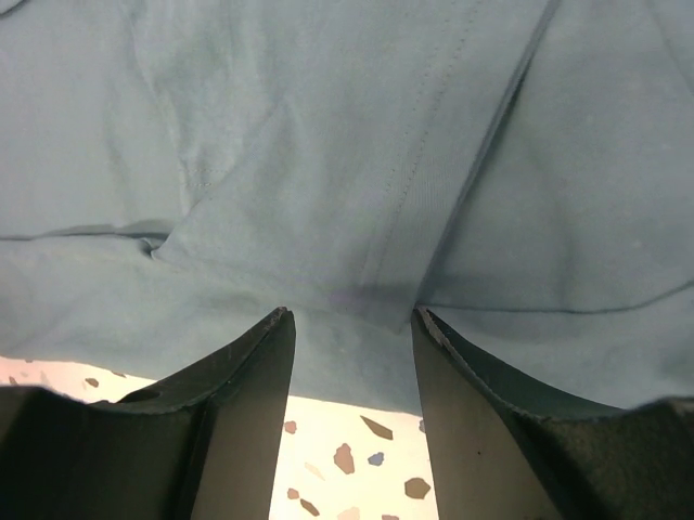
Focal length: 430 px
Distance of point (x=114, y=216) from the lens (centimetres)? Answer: Around 22.6 cm.
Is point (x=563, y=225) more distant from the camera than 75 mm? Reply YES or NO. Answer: YES.
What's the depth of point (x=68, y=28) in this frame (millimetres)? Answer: 195 mm or so.
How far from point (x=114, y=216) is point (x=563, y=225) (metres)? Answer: I get 0.216 m.
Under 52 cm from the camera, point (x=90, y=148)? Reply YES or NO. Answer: YES.
